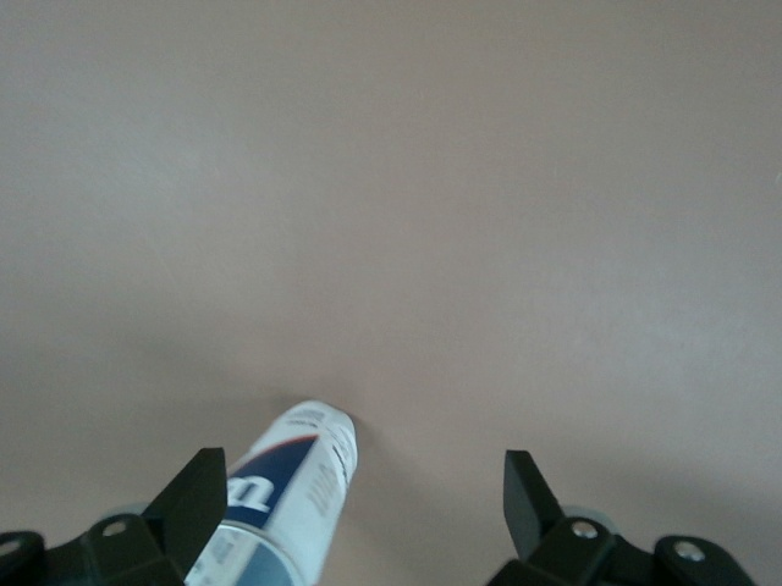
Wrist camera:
Robot, how far forward along the gripper's pointing direction is the can from your fingertips?
(A) 15.3 inches (B) 31.5 inches (C) 3.6 inches (D) 7.5 inches
C
What is the lateral distance, with direction, from the gripper tips to the can?
(A) left: 1.9 inches (B) right: 1.9 inches
A
you need to point at the can - up or down in your camera picture?
(A) up (B) down
B
